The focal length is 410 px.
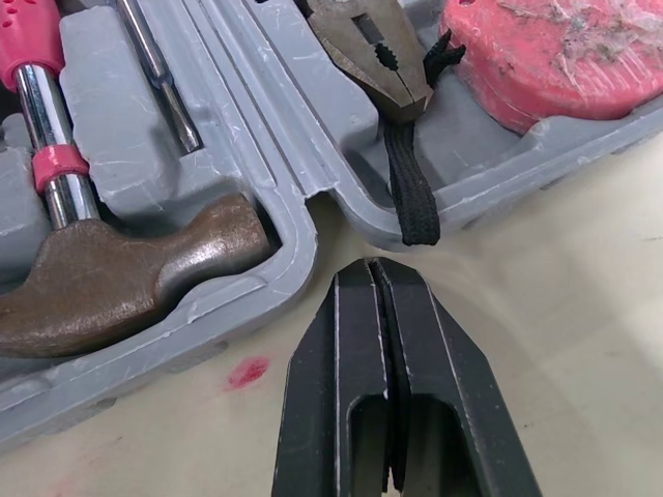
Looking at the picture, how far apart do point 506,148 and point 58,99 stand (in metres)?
0.118

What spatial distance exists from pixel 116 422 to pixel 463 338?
0.077 metres

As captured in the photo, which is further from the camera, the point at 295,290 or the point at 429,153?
the point at 429,153

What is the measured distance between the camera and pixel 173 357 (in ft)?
0.250

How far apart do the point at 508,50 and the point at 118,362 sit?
4.57 inches

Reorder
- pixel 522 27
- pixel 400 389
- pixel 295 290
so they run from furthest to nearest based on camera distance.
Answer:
pixel 522 27, pixel 295 290, pixel 400 389

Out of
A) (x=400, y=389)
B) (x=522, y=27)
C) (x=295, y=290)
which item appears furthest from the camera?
(x=522, y=27)

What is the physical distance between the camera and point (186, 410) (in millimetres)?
91

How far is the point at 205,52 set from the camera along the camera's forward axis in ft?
0.349

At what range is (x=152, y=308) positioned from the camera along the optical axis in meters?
0.081

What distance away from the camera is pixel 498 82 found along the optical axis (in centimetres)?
10.5

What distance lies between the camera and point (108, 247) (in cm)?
8.5

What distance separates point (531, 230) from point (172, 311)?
0.086 meters

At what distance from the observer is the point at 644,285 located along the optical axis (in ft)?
0.322

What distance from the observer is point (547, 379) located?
91 millimetres

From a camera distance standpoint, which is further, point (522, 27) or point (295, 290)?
point (522, 27)

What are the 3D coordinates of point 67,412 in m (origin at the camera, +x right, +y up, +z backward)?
(-0.047, -0.030, -0.073)

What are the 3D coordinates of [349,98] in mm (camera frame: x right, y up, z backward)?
(5, 37, -103)

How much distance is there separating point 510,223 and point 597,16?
6.1 cm

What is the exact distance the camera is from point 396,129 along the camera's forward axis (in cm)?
10.5

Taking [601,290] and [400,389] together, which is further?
[601,290]

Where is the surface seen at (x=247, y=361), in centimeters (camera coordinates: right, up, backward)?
(-1.9, -2.7, -9.4)

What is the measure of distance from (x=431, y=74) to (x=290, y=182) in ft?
0.184
